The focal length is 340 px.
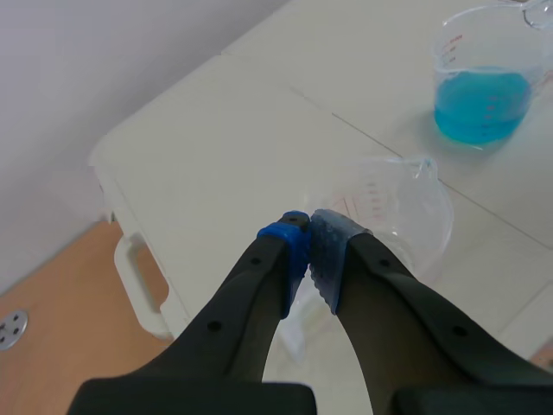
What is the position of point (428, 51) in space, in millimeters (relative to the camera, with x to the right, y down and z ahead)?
(177, -193, 400)

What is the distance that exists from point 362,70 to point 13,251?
0.734 m

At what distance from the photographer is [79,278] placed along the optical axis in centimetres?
67.0

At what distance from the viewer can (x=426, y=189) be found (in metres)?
0.216

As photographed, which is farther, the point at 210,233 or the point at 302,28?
the point at 302,28

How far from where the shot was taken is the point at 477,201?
284mm

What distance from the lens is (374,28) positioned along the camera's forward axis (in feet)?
1.492

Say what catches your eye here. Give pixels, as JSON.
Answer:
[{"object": "clear beaker", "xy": [393, 208]}]

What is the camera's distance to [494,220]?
27.0 cm

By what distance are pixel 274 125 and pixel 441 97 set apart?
18.9cm

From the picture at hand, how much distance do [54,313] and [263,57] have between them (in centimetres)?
60.4

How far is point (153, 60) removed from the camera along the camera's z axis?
62.8 centimetres

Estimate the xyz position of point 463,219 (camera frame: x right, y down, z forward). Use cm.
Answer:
(15.2, 0.4, 27.9)

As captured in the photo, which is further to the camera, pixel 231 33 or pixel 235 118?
pixel 231 33

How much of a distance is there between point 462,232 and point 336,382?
15.4cm

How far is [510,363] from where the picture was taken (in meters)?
0.055

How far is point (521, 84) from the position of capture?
0.263m

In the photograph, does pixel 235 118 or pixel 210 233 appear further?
pixel 235 118
